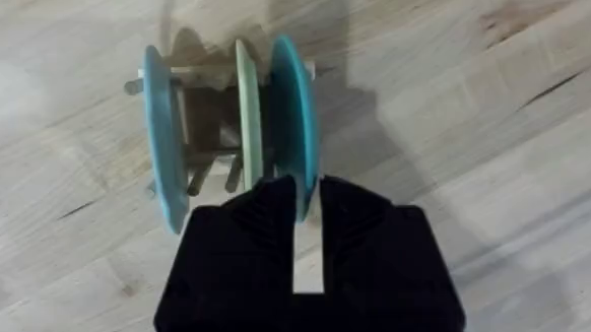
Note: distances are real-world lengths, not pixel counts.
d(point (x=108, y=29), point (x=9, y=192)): 0.15 m
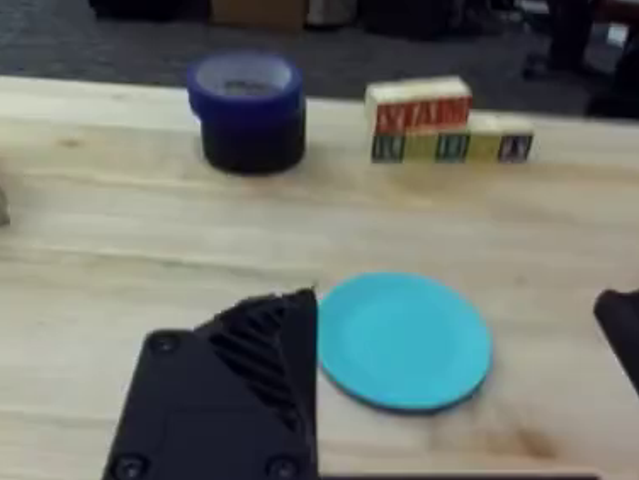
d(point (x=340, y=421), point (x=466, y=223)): 0.22 m
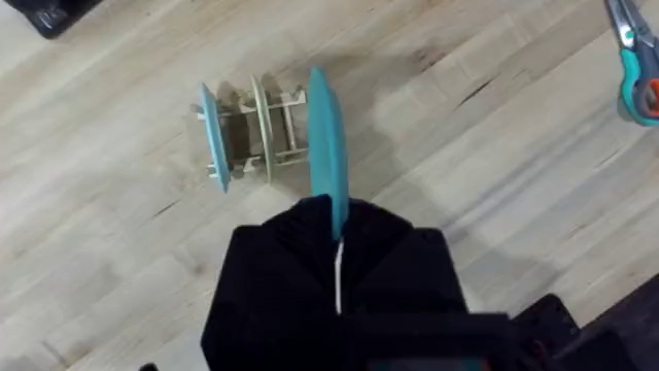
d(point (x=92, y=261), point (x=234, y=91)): 0.27 m
